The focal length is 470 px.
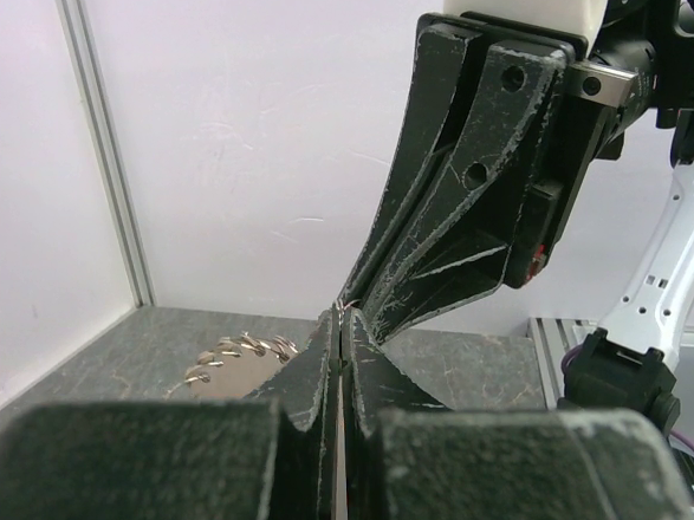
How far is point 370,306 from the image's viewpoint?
16.9cm

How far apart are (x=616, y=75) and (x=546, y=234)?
2.50 inches

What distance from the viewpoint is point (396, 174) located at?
17.4 centimetres

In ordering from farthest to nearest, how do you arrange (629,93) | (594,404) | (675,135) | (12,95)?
(12,95)
(675,135)
(594,404)
(629,93)

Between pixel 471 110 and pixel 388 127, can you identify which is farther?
pixel 388 127

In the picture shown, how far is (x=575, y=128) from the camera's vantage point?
0.533 ft

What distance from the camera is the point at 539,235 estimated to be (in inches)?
7.10

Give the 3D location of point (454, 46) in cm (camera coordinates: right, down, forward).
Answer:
(3.6, -7.1, 15.4)

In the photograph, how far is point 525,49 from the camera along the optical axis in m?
0.144

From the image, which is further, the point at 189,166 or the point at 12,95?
the point at 189,166

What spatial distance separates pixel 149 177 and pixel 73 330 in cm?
29.1

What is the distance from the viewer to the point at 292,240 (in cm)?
80.4

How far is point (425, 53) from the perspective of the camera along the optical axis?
0.530 feet

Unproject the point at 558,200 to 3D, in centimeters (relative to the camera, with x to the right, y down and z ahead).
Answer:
(8.1, -2.3, 17.7)

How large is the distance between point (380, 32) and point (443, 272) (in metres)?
0.557

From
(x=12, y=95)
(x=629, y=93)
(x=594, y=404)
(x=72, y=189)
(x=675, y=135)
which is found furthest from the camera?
(x=72, y=189)

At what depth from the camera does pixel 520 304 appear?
760 mm

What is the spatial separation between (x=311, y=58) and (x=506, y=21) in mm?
580

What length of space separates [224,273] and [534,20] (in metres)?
0.779

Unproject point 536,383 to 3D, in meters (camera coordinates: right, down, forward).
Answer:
(0.251, 0.164, 0.611)

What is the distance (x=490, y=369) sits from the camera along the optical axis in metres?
0.646

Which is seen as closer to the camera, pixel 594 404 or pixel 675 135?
pixel 594 404

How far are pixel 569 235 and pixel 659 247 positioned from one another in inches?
11.34
